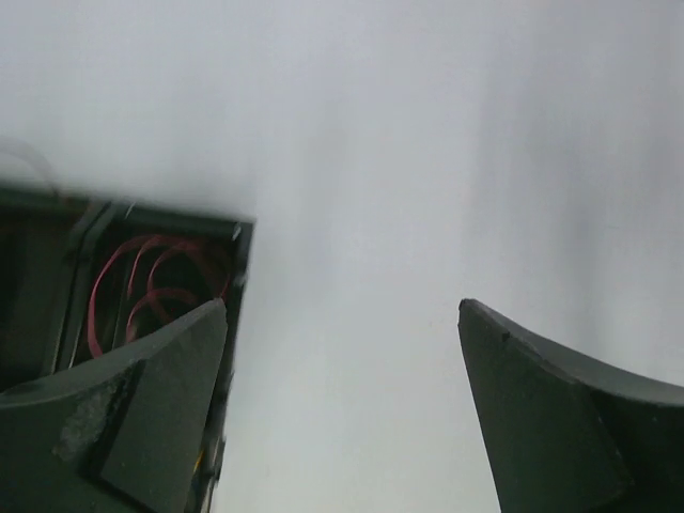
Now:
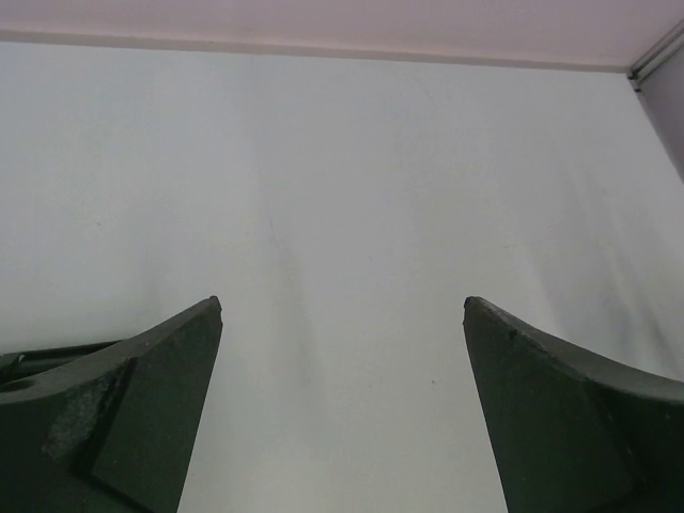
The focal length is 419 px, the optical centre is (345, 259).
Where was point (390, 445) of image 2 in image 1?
[430, 379]
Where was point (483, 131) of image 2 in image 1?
[640, 86]
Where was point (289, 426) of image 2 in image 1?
[346, 336]
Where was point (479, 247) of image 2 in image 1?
[582, 218]
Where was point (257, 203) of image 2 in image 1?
[372, 106]
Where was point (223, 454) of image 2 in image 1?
[284, 342]
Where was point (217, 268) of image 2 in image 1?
[317, 166]
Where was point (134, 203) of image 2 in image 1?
[249, 73]
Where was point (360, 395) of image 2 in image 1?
[417, 328]
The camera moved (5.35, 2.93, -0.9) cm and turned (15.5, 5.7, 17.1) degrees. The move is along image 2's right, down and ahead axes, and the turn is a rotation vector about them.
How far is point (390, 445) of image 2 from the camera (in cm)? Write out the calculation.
Match in image 1: (430, 379)
Lens distortion: small
With the camera's turn undone = (430, 379) rotated by (-15.5, -5.7, -17.1) degrees = (447, 481)
Disparity in x = 447 − 390 = 57 px
Pixels from centre = 447 − 345 = 102 px
Depth = (focal length × move right − pixels from centre × move ahead) / disparity = (419 × 5.35 − 102 × (-0.9)) / 57 = (2241.65 − (-91.8)) / 57 = 2333.45 / 57 = 40.9 cm
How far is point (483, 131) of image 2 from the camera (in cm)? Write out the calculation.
Match in image 1: (640, 86)
Lens distortion: small
With the camera's turn undone = (640, 86) rotated by (-15.5, -5.7, -17.1) degrees = (522, 151)
Disparity in x = 522 − 483 = 39 px
Pixels from centre = 522 − 345 = 177 px
Depth = (focal length × move right − pixels from centre × move ahead) / disparity = (419 × 5.35 − 177 × (-0.9)) / 39 = (2241.65 − (-159.3)) / 39 = 2400.95 / 39 = 61.6 cm
